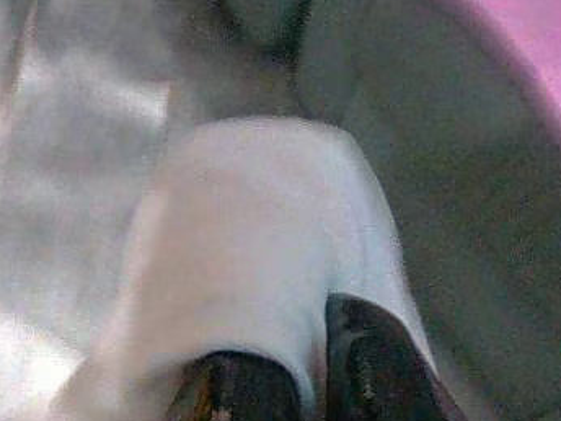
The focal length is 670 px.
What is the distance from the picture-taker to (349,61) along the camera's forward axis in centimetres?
95.8

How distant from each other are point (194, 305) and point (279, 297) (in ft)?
0.035

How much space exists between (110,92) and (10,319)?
1.391 feet

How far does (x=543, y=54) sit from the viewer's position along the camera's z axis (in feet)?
2.385

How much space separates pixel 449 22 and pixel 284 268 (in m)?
0.753

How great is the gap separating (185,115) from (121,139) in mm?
124

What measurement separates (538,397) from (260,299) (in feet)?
2.818

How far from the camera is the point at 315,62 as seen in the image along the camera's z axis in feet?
3.439

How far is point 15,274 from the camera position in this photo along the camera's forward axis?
79.1 centimetres

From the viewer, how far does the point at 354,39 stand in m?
0.939

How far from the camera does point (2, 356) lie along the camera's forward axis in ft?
2.369

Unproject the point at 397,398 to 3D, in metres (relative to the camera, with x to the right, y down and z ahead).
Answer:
(0.012, 0.019, 0.066)

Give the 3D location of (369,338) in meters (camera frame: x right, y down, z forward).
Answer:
(0.010, 0.015, 0.075)

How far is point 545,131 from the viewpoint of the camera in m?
0.705

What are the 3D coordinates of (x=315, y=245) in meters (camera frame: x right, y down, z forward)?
(0.005, 0.006, 0.102)

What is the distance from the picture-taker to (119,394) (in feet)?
0.259

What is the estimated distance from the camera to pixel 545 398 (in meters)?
0.831
